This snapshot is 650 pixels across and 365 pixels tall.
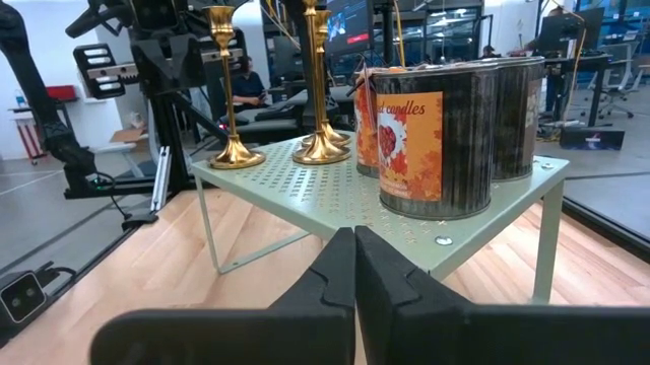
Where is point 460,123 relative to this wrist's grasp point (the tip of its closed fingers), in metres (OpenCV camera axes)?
(0.059, -0.050, 0.058)

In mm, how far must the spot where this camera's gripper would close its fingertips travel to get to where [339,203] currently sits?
133

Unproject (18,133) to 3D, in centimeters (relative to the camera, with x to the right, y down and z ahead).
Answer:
(-296.5, -49.8, 316.5)

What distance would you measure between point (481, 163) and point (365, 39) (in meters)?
0.829

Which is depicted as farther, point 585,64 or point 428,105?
point 585,64

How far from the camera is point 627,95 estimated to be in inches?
146.21

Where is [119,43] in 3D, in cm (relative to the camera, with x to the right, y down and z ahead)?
(-24.3, -16.8, 38.6)

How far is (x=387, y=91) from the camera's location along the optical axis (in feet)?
0.581

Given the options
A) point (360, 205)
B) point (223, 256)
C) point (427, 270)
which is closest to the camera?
point (427, 270)

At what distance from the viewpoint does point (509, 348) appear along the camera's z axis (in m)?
0.036

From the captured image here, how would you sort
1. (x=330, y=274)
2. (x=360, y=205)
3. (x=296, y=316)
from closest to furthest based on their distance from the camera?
(x=296, y=316), (x=330, y=274), (x=360, y=205)

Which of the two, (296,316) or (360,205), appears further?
(360,205)

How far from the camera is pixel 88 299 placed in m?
0.409

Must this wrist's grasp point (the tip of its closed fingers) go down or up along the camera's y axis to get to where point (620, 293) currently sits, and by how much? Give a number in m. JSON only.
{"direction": "down", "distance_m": 0.097}

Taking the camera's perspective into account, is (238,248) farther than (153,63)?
Yes

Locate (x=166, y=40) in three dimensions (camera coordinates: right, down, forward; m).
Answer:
(-0.180, -0.164, 0.371)

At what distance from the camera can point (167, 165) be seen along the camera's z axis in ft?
2.371

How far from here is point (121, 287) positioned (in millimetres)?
428

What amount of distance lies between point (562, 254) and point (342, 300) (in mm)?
474

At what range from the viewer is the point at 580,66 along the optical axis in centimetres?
299.0

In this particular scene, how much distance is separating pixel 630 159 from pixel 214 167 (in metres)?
3.956

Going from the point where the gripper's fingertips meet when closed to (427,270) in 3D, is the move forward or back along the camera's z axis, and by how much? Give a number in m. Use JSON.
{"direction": "forward", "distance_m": 0.041}

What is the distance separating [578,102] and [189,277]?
4096mm

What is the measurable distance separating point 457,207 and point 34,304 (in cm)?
47.9

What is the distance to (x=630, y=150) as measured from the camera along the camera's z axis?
125.70 inches

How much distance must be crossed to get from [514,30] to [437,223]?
3.699 meters

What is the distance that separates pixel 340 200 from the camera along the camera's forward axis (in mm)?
247
